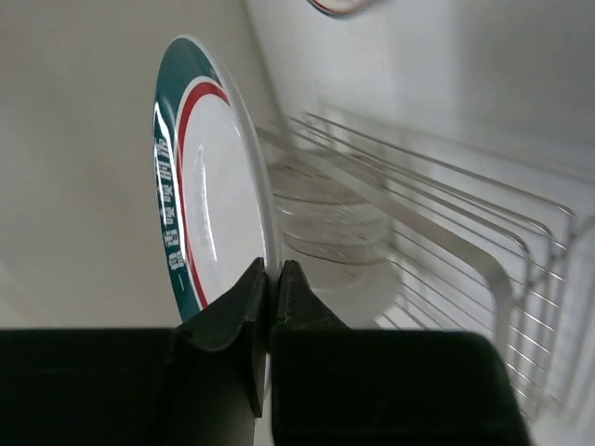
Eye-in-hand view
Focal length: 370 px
Is pixel 234,315 or pixel 74,366 the nearer one? Tell me briefly. -> Pixel 74,366, I think.
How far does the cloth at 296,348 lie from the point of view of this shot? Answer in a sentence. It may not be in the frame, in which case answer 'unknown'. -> unknown
Find which of the plates at 325,223 and pixel 165,318 lies farther from the camera. Answer in a sentence. It may not be in the frame, in which case answer 'unknown'. -> Pixel 165,318 is further.
How far away does pixel 435,132 sit from the point where this was shot? Answer in a sentence. -> It's roughly 33.4 cm from the lens.
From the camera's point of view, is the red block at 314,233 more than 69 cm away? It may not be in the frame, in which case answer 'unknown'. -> unknown
